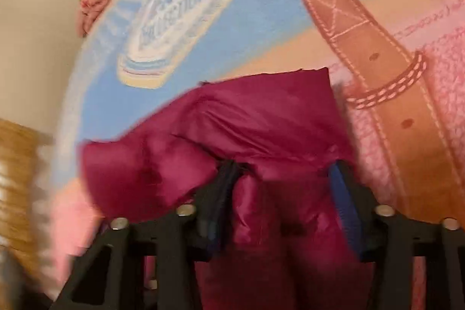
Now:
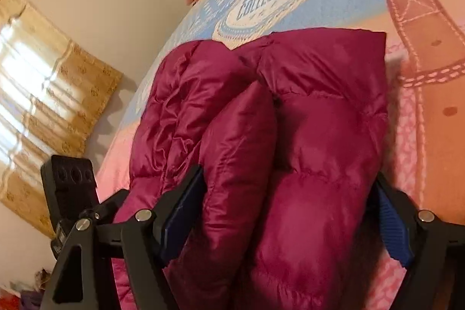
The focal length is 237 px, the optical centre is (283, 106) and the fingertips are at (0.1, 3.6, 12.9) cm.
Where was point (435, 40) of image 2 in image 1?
[372, 53]
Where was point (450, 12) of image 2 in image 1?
[380, 20]
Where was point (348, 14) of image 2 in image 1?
[269, 33]
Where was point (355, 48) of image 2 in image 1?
[302, 90]
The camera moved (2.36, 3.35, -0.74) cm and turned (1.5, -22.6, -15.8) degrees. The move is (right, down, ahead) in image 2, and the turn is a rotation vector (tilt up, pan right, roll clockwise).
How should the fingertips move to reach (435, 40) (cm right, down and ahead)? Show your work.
In image 1: (372, 53)
Lens distortion: too large to triangulate
Depth by eye ≈ 11.5 cm
Right of the camera ≈ 9.0 cm
Down from the camera ≈ -3.9 cm
Offset = (right, down, depth) - fingertips = (9.0, -3.9, 11.5) - (0.1, 3.6, 12.9) = (8.9, -7.5, -1.4) cm
Between the fingers? no
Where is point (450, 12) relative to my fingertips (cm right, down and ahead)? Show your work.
In image 1: (380, 20)
Lens distortion: too large to triangulate
Depth by eye ≈ 11.5 cm
Right of the camera ≈ 10.8 cm
Down from the camera ≈ -6.1 cm
Offset = (right, down, depth) - fingertips = (10.8, -6.1, 11.5) - (0.1, 3.6, 12.9) = (10.7, -9.7, -1.4) cm
Between the fingers? no
